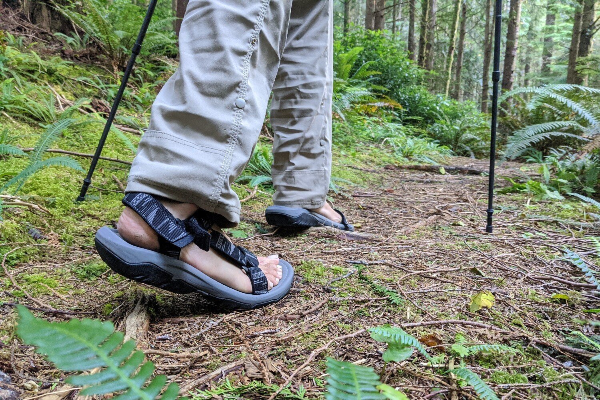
The sandal sole at pixel x=181, y=273: how long? In centimeters, please.
I'd guess 26.0 centimetres.
How far away from the viewer does the sandal sole at pixel x=181, y=273 sit? In centimeters, please.
Its depth is about 58.1 centimetres.
